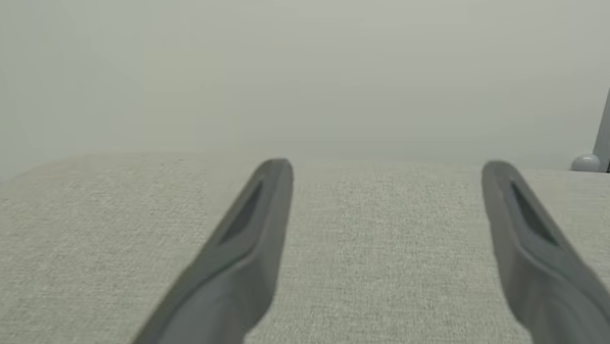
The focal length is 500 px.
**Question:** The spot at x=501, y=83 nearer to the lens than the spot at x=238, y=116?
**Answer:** Yep

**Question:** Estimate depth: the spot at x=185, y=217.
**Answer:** Roughly 14.6 inches from the viewpoint.

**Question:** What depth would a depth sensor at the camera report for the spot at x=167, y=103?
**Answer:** It's roughly 30.5 inches from the lens.

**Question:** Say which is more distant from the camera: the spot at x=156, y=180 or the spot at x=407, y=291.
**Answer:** The spot at x=156, y=180, I'd say.

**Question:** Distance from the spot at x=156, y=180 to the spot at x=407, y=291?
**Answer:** My estimate is 9.4 inches.

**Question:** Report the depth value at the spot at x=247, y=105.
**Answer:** The camera is 29.4 inches from the spot at x=247, y=105.

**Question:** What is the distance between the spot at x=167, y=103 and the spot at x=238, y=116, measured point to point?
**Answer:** Approximately 4.1 inches.

